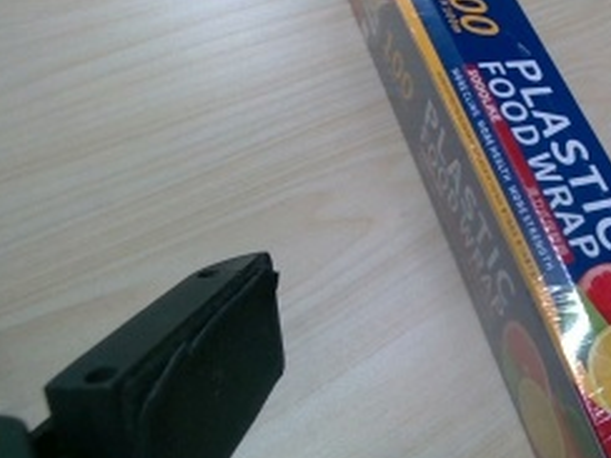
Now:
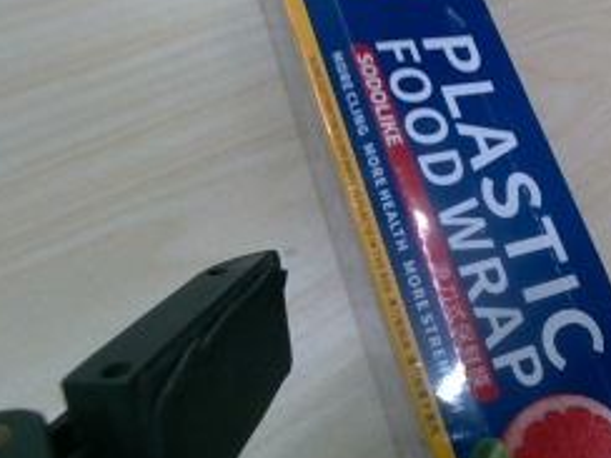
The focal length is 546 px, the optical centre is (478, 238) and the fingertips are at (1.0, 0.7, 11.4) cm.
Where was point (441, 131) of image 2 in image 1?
[523, 114]
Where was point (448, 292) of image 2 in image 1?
[538, 203]
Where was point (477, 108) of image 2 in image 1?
[543, 102]
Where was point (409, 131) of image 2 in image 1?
[504, 113]
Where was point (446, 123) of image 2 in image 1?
[526, 110]
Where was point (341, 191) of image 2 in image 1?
[463, 151]
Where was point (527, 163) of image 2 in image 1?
[577, 134]
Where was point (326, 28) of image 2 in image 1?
[446, 55]
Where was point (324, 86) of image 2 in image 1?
[448, 89]
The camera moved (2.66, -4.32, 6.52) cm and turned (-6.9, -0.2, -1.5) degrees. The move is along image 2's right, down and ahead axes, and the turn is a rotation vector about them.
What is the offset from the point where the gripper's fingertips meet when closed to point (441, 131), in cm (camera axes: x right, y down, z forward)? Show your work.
Match in image 1: (523, 114)
Lens distortion: small
Corrected for the turn = (523, 114) rotated by (6.9, 0.2, 1.5) degrees = (531, 44)
Disparity in x = 531 - 441 = 90 px
Pixels from centre = 531 - 478 = 53 px
Depth = (focal length * move right - pixels from centre * move ahead) / disparity = (546 * 2.66 - 53 * 6.52) / 90 = (1452.36 - 345.56) / 90 = 1106.8 / 90 = 12.3 cm
Right of the camera = (x - centre x) * depth / focal length = (441 - 478) * 12.3 / 546 = -0.8 cm
Down from the camera = (y - centre y) * depth / focal length = (131 - 238) * 12.3 / 546 = -2.4 cm
Offset = (right, down, depth) - fingertips = (-0.8, -2.4, 12.3) - (1.0, 0.7, 11.4) = (-1.8, -3.1, 0.9) cm
Between the fingers? no
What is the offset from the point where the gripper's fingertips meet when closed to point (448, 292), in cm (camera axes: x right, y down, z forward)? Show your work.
Match in image 1: (538, 203)
Lens distortion: small
Corrected for the turn = (538, 203) rotated by (6.9, 0.2, 1.5) degrees = (543, 138)
Disparity in y = 138 - 292 = -154 px
Pixels from centre = 138 - 238 = -100 px
Depth = (focal length * move down - pixels from centre * move ahead) / disparity = (546 * (-4.32) - (-100) * 6.52) / (-154) = (-2358.72 - (-652)) / (-154) = -1706.72 / (-154) = 11.1 cm
Right of the camera = (x - centre x) * depth / focal length = (448 - 478) * 11.1 / 546 = -0.6 cm
Down from the camera = (y - centre y) * depth / focal length = (292 - 238) * 11.1 / 546 = 1.1 cm
Offset = (right, down, depth) - fingertips = (-0.6, 1.1, 11.1) - (1.0, 0.7, 11.4) = (-1.6, 0.4, -0.3) cm
Between the fingers? yes
